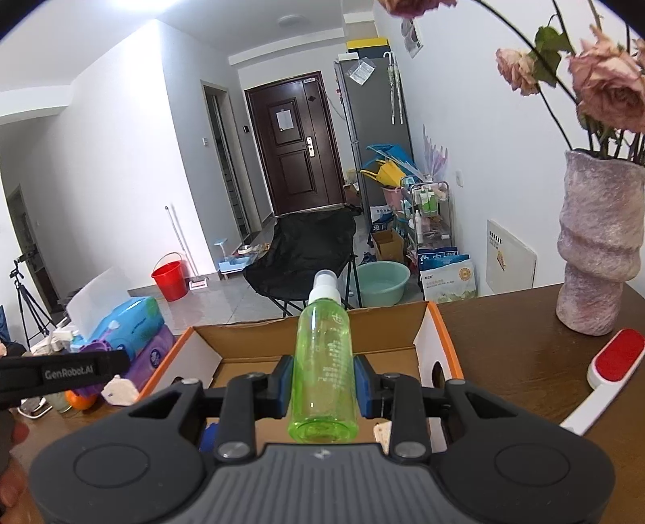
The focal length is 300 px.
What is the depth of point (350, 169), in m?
4.304
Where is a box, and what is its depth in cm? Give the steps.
Pixel: (388, 241)
Endpoints: (376, 250), (403, 245)
Size in pixels = √((403 − 376)² + (250 − 245)²) = 27 px
Physical size ≈ 20.0 cm
Depth = focal length × physical size / size in pixels = 300 × 20.0 / 27 = 222.2 cm
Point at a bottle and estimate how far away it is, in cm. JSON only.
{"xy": [323, 390], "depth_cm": 11.5}
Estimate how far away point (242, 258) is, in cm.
286.4
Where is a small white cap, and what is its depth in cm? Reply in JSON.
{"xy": [325, 288], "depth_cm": 19.0}
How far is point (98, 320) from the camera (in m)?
0.344
